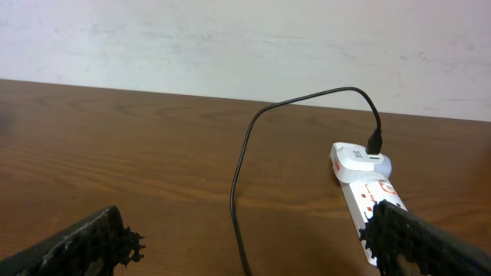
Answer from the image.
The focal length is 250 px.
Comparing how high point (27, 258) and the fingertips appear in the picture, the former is lower.
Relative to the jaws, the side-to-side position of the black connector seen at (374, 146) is 17 cm right.
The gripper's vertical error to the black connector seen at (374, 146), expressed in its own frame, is 8 cm down.
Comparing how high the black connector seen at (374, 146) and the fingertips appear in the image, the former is higher.
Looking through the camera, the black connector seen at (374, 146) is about 33 cm away.
